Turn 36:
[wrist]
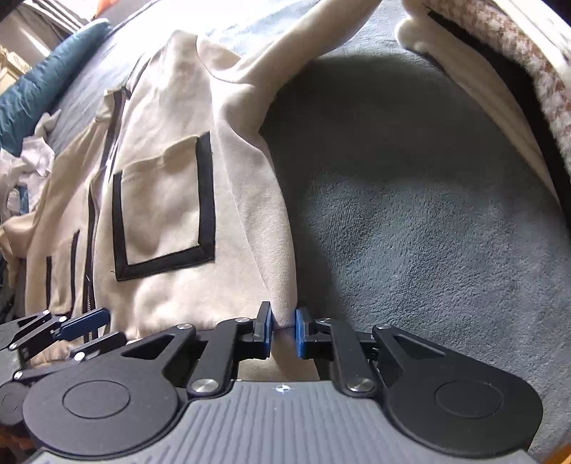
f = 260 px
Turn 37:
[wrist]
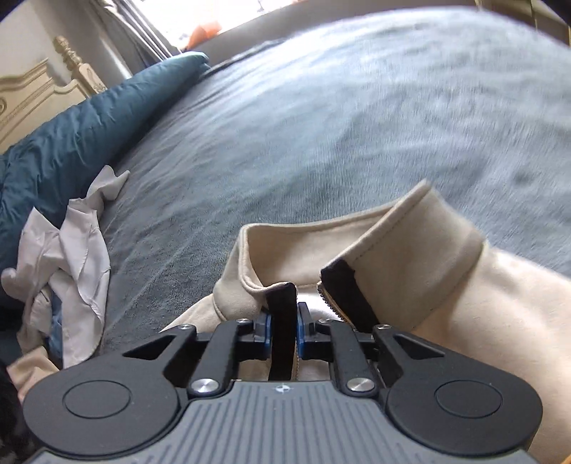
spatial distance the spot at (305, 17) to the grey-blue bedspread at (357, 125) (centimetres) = 151.6
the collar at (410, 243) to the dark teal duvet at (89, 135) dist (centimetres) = 80.2
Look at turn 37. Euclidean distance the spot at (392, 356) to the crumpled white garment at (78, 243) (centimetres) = 53.0
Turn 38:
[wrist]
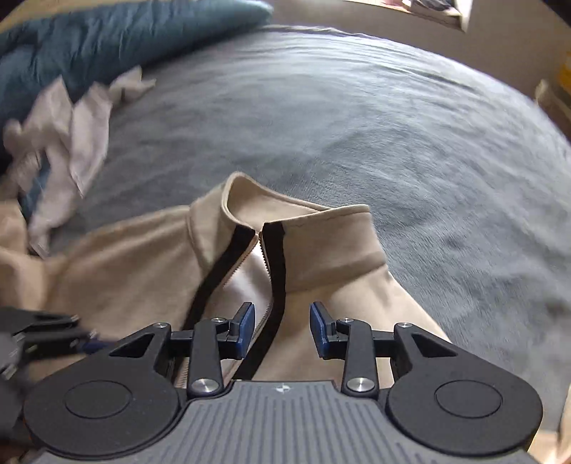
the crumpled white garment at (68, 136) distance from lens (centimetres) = 35.9
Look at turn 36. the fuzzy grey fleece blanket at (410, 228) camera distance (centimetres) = 18.7
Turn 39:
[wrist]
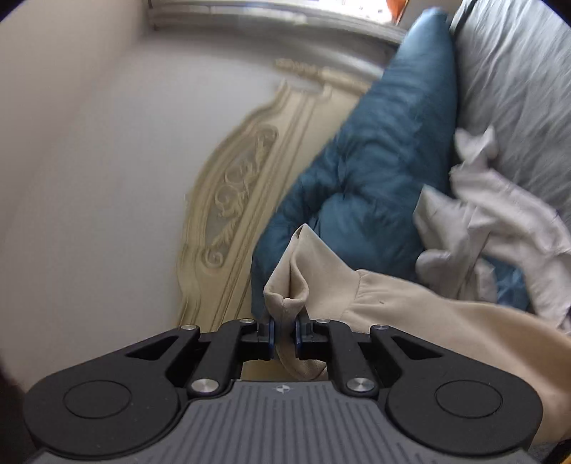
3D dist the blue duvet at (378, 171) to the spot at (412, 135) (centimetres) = 14.4
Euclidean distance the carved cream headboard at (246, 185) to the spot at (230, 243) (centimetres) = 26.9
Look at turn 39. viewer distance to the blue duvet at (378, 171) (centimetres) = 62.9
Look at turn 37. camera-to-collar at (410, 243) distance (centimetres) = 12.9
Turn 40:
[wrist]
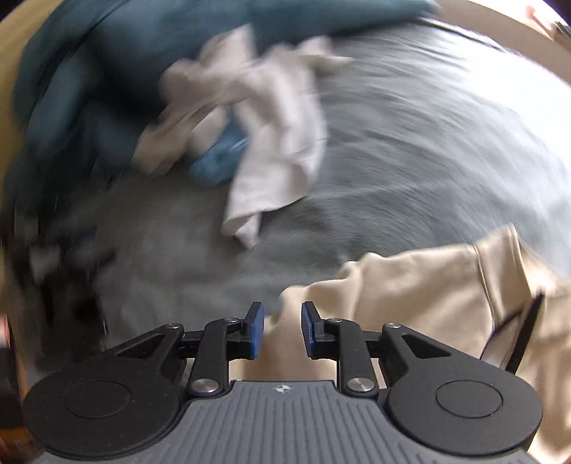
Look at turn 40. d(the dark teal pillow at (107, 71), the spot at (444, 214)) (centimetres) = 65.4
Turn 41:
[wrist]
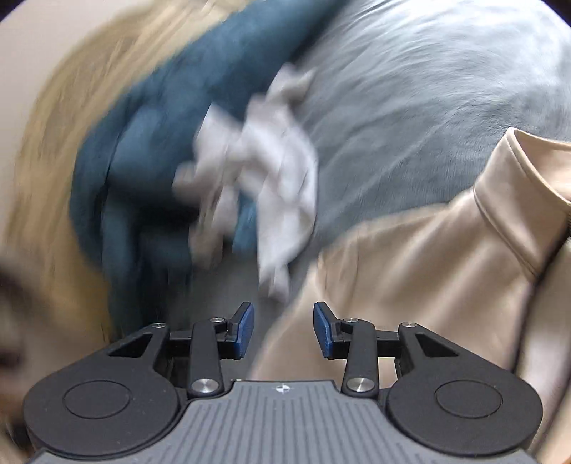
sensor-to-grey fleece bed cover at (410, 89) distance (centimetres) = 28.9
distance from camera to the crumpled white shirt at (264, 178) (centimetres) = 44.0
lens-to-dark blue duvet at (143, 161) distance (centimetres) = 55.4
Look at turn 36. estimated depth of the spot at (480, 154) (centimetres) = 18.1
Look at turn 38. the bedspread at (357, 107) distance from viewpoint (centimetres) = 41.2
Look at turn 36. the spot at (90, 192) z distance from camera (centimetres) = 31.8
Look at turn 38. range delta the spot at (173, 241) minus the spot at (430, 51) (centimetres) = -88.1
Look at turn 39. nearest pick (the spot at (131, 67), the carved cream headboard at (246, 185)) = carved cream headboard at (246, 185)
